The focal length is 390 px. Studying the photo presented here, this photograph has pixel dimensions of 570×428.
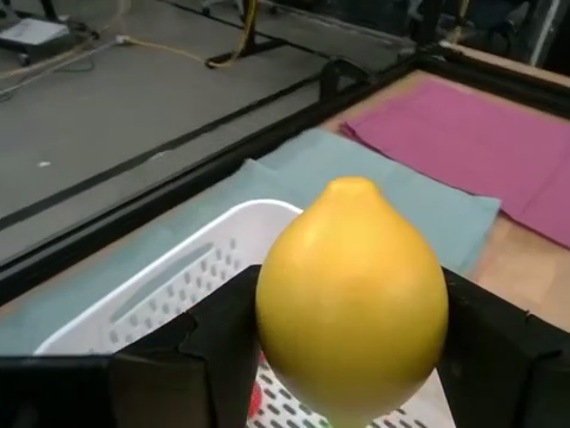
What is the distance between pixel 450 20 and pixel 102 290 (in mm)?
2485

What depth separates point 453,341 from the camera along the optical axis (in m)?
0.08

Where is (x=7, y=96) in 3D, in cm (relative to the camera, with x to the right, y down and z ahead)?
(-166.8, -70.5, 241.0)

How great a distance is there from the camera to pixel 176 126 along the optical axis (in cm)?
219.3

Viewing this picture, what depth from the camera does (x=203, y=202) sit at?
1.146 ft

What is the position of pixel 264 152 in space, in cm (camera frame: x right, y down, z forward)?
(-2.1, -6.5, 41.3)

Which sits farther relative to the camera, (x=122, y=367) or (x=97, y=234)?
(x=97, y=234)

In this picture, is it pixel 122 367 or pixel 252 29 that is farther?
pixel 252 29

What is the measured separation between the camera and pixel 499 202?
353 millimetres

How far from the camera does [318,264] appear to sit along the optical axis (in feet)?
0.22

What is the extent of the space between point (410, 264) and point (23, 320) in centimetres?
27.7

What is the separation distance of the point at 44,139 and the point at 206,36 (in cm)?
181.2

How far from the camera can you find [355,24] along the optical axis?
3418mm

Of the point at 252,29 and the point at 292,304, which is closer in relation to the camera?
the point at 292,304

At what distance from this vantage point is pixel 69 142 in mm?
2052

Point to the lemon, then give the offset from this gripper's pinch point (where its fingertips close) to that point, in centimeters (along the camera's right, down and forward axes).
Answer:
(349,295), offset (-0.6, -0.6, -4.4)

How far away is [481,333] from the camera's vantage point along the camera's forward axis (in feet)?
0.23

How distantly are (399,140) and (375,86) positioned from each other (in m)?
0.14
